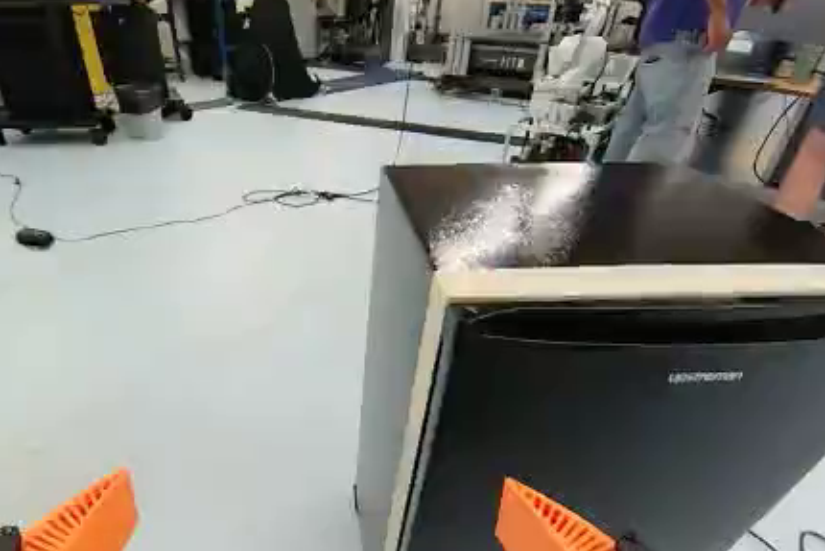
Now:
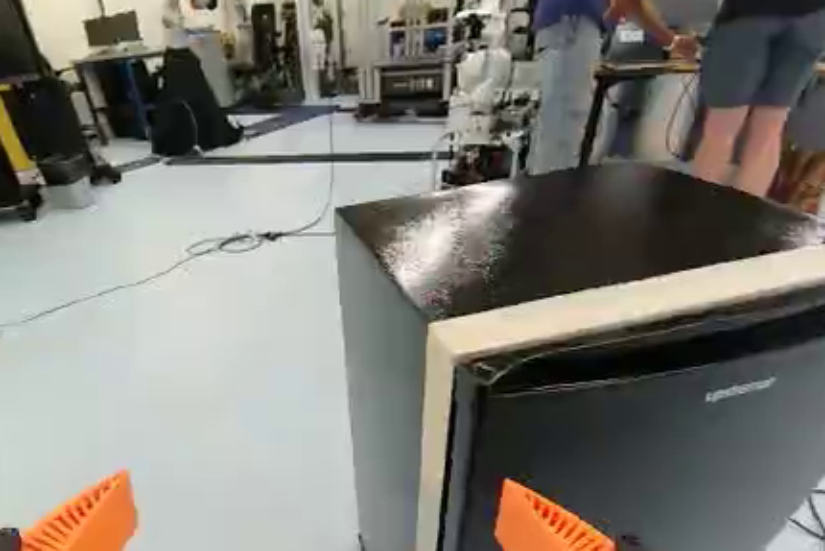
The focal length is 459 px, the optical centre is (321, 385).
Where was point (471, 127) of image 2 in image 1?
[550, 115]
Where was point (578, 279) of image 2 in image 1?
[585, 255]
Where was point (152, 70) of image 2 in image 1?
[240, 9]
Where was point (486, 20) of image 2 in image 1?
[587, 4]
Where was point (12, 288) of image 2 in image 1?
[75, 207]
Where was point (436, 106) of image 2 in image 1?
[523, 88]
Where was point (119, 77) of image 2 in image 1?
[207, 13]
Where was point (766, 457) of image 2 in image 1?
[735, 457]
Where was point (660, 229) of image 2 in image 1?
[683, 226]
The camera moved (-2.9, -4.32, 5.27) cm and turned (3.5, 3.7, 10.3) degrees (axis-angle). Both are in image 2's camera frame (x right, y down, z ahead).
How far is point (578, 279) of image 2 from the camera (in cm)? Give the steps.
Match in image 1: (585, 255)
Lens distortion: small
With the camera's turn undone = (585, 255) rotated by (-3.5, -3.7, -10.3) degrees = (520, 248)
Disparity in x = 520 − 578 = -58 px
Pixels from centre = 520 − 321 = 199 px
Depth = (focal length × move right − pixels from centre × move ahead) / disparity = (459 × (-2.9) − 199 × 5.27) / (-58) = (-1331.1 − 1048.73) / (-58) = -2379.83 / (-58) = 41.0 cm
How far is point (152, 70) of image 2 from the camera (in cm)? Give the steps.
Match in image 1: (240, 9)
Lens distortion: small
With the camera's turn undone = (240, 9) rotated by (-3.5, -3.7, -10.3) degrees = (152, 70)
Disparity in x = 152 − 152 = 0 px, too small to triangulate
Depth by eye ≈ 521.1 cm
